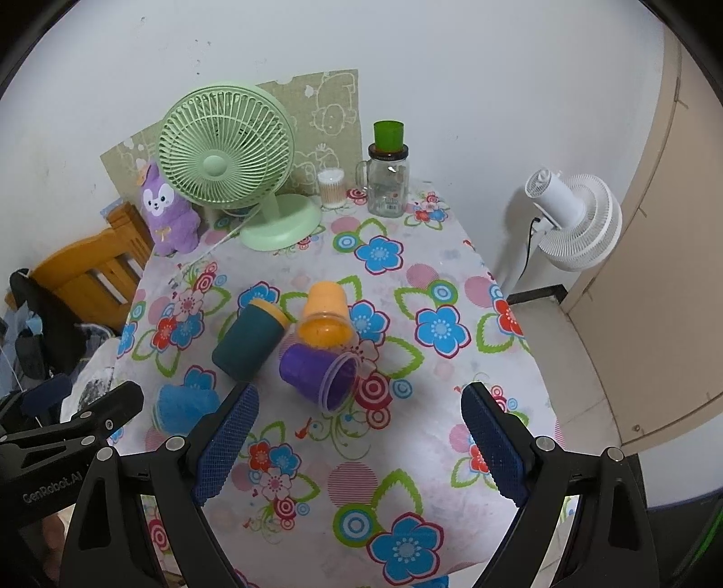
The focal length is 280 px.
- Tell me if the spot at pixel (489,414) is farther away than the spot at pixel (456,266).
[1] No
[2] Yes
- 1
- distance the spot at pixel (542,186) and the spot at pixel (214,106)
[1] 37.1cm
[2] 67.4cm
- 2
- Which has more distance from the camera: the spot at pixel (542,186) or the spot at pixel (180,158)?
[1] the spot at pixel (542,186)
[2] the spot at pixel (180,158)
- 1
